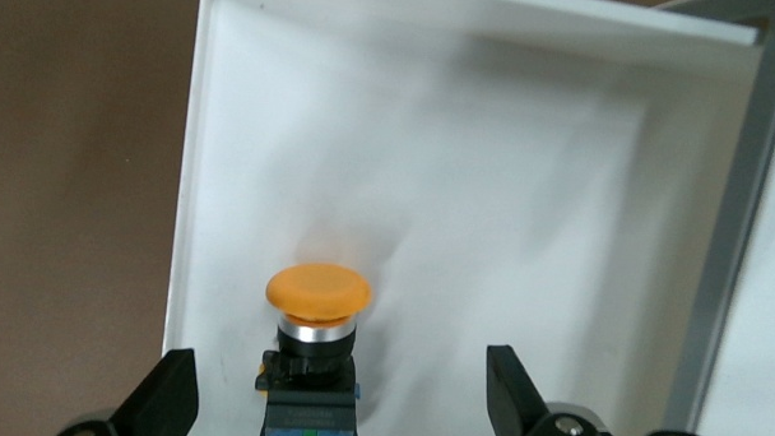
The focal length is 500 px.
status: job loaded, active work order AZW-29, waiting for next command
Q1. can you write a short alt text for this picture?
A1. a wrist camera view of an orange-topped push button with a black body in a white tray, between two black gripper fingers.

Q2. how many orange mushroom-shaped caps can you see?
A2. just one

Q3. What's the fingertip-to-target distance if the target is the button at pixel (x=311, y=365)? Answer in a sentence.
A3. The gap between the jaw tips and the button at pixel (x=311, y=365) is about 0.016 m.

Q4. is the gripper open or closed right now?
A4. it's open

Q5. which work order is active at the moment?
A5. the active work order is AZW-29.

